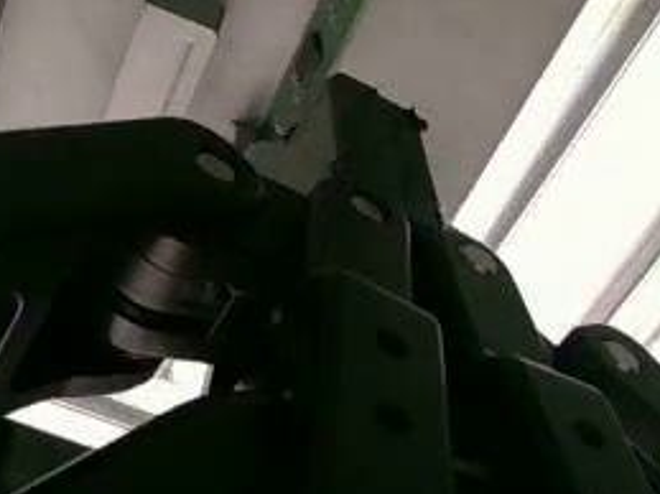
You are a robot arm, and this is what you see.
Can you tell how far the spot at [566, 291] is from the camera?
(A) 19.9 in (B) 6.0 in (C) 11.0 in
(C)
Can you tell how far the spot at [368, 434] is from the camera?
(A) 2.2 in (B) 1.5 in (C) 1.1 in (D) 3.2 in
(D)
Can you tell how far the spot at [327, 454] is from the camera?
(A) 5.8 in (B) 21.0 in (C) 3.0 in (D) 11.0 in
(C)
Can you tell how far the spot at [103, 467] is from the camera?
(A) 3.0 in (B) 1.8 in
(A)
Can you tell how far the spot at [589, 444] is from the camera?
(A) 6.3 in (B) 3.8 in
(B)
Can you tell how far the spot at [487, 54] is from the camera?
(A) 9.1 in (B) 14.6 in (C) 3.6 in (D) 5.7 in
(A)
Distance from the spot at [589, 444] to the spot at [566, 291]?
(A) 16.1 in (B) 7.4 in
(B)
